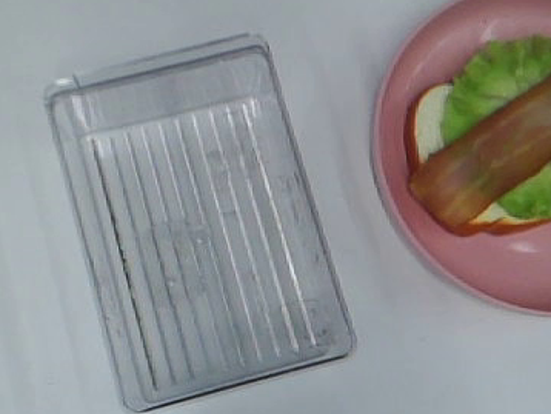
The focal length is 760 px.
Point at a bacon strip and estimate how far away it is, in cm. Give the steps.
Location: (508, 146)
Edges: (488, 118), (530, 176)
Size in the image = sqrt((530 - 488)**2 + (176 - 118)**2) = 72 px
Real size ~ 4.3 cm
Depth = focal length * real size / size in the image = 760 * 4.3 / 72 = 45.4 cm
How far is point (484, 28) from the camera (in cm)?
49.0
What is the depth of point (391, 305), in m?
0.47
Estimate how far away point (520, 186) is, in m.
0.46
